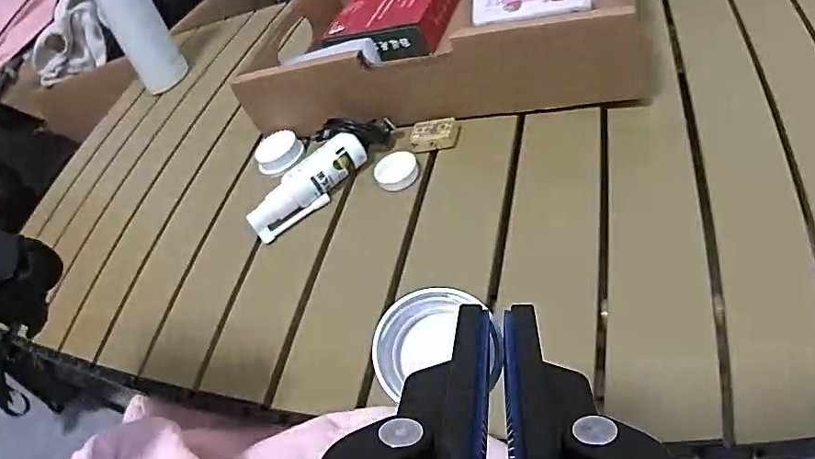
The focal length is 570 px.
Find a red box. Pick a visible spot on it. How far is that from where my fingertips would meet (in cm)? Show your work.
Where the fingertips would meet: at (497, 328), depth ≈ 12.9 cm
Red box: at (395, 5), depth ≈ 49.7 cm
Forward = object depth − fingertip depth = 49.7 − 12.9 = 36.8 cm
Right of the fingertips ≈ -9.0 cm
Down from the fingertips ≈ -19.0 cm
Straight-line distance = √(forward² + right² + down²) = √(36.8² + (-9.0)² + (-19.0)²) = 42.4 cm
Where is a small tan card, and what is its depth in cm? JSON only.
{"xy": [435, 132], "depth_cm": 39.1}
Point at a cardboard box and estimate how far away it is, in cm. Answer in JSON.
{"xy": [504, 65], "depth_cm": 37.0}
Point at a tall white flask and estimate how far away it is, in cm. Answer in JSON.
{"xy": [127, 9], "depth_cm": 53.9}
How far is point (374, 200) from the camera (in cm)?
37.4
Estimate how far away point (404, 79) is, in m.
0.39
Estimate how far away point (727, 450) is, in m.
0.21
